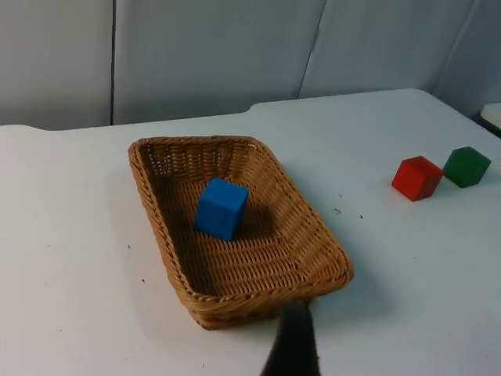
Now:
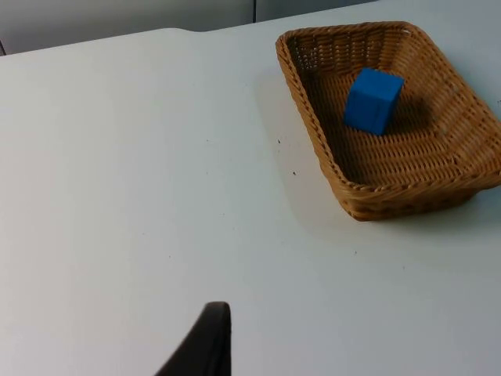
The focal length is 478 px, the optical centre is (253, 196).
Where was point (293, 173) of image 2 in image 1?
[143, 280]
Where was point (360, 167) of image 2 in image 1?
[210, 273]
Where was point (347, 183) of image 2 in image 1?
[193, 294]
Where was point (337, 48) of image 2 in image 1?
[189, 156]
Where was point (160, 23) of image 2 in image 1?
[7, 120]
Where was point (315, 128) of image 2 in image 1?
[164, 237]
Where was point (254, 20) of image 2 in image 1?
[110, 122]
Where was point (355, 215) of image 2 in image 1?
[204, 324]
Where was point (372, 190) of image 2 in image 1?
[217, 301]
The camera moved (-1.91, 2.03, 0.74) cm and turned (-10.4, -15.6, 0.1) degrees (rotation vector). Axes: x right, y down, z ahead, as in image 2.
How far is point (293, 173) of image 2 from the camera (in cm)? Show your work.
Same point in image 1: (143, 280)
Lens distortion: small
Corrected for the turn = (143, 280) rotated by (10.4, 15.6, -0.1) degrees = (276, 191)
Shift in y = 191 - 173 = 18 px
Pixels from centre = 191 - 196 = -5 px
Depth = (focal length * move down - pixels from centre * move ahead) / shift = (478 * 2.03 - (-5) * 0.74) / 18 = (970.34 - (-3.7)) / 18 = 974.04 / 18 = 54.1 cm
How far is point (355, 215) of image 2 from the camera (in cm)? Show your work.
Same point in image 1: (204, 324)
Lens distortion: small
Corrected for the turn = (204, 324) rotated by (10.4, 15.6, -0.1) degrees = (335, 235)
Shift in x = 335 - 355 = -20 px
Pixels from centre = 335 - 253 = 82 px
Depth = (focal length * move right - pixels from centre * move ahead) / shift = (478 * (-1.91) - 82 * 0.74) / (-20) = (-912.98 - 60.68) / (-20) = -973.66 / (-20) = 48.7 cm
